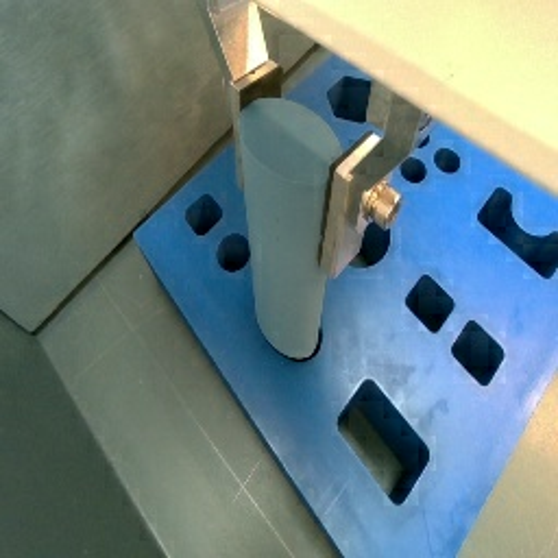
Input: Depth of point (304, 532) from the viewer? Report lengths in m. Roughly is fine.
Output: Approximately 0.21 metres.
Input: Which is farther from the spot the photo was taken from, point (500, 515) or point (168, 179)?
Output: Point (168, 179).
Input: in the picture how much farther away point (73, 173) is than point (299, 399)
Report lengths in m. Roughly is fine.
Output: Approximately 0.08 metres.
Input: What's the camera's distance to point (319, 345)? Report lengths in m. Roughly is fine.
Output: Approximately 0.21 metres.
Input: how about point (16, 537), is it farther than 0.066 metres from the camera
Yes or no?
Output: Yes.
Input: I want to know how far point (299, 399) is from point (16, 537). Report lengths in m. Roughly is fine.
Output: Approximately 0.14 metres.
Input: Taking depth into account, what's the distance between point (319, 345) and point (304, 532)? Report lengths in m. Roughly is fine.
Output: Approximately 0.09 metres.
